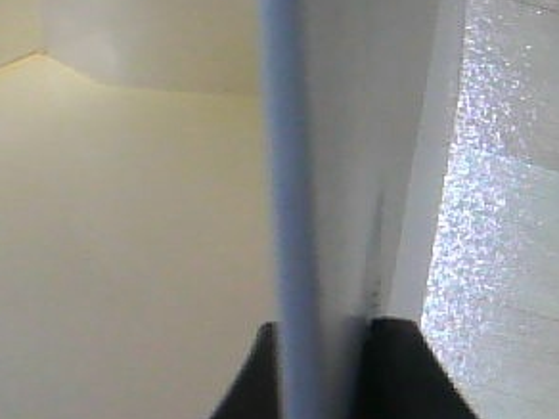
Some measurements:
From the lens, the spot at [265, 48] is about 77 mm away.
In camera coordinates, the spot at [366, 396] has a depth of 101 mm.
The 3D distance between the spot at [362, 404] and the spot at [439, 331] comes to 601 mm.
